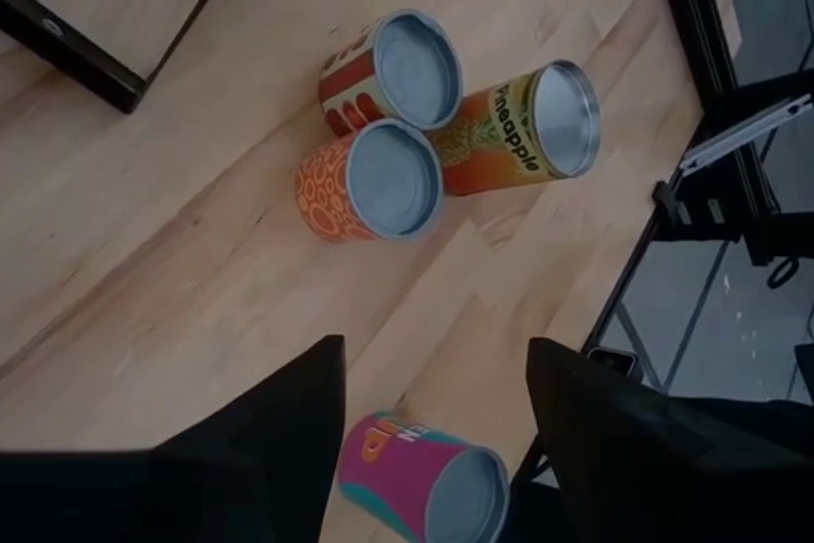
does the teal-and-pink can fall within 5 in of gripper tips
Answer in JSON.
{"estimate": false}

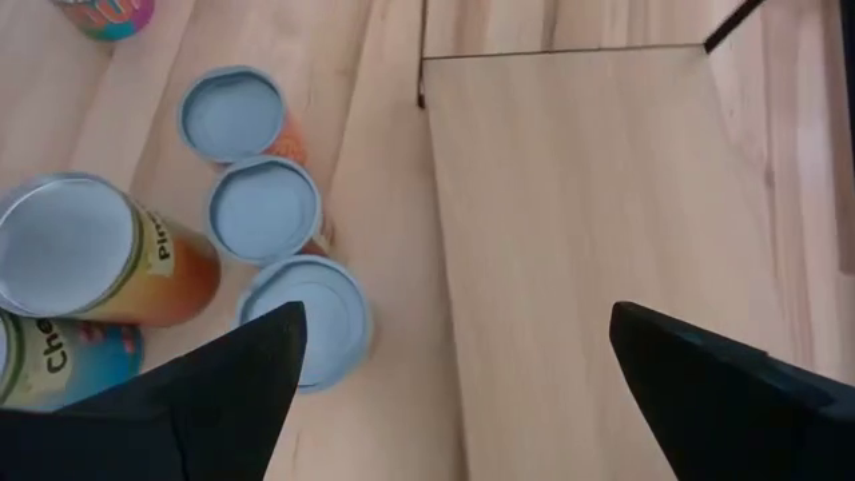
does the round grey-topped tin @ (307, 279) fall within 9 in of gripper tips
Answer in JSON.
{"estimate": true}

